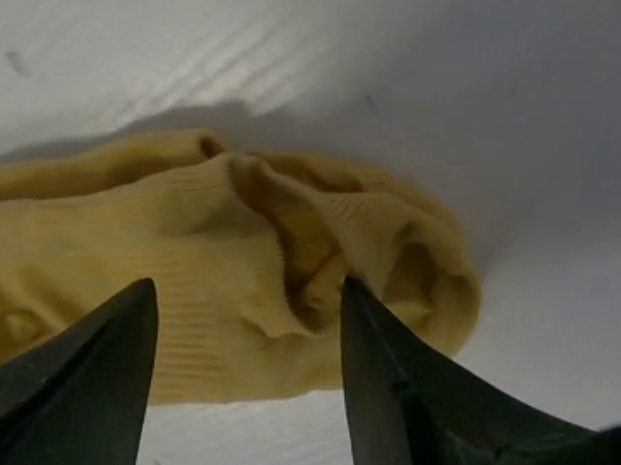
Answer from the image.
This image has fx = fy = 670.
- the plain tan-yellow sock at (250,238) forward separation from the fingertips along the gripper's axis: 12 millimeters
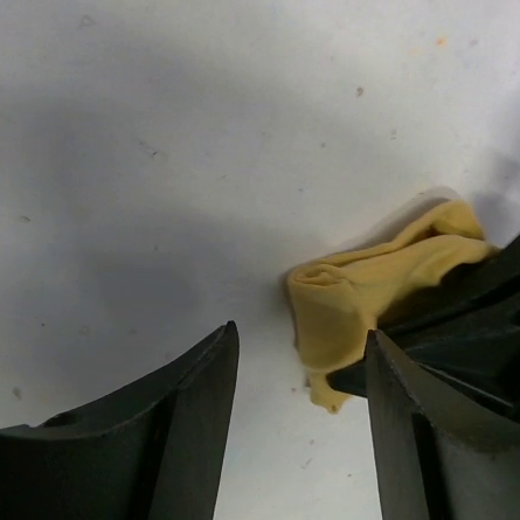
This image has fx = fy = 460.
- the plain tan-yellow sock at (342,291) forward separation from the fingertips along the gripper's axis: 26 millimeters
